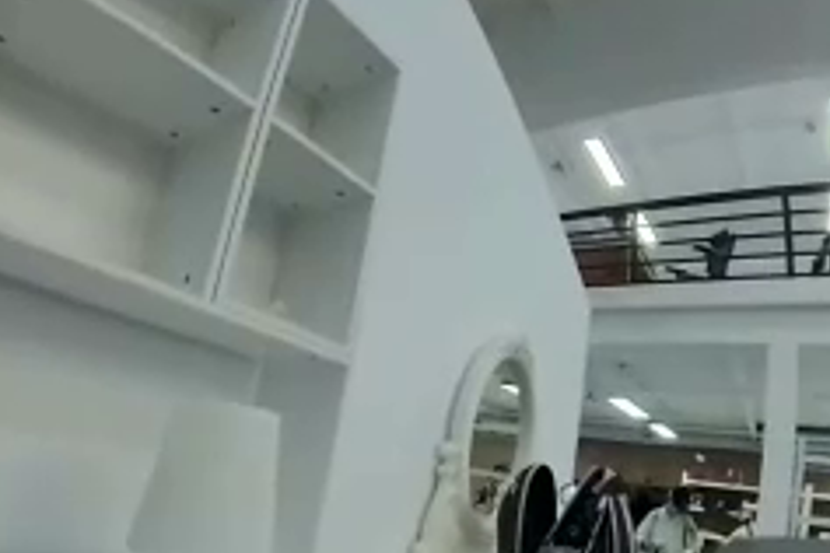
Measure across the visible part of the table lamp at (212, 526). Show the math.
Physical size: about 14.1 cm
Endpoints: (135, 520), (271, 532)
Apparent size = sqrt((271 - 135)^2 + (532 - 520)^2) = 137 px
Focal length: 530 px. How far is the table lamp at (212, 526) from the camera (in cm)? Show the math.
Depth = focal length * physical size / apparent size = 530 * 14.1 / 137 = 54.5 cm
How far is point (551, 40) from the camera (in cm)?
503.5
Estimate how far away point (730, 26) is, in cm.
406.1
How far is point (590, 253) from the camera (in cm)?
477.0
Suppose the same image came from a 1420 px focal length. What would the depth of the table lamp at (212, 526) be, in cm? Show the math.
Depth = focal length * physical size / apparent size = 1420 * 14.1 / 137 = 146.1 cm
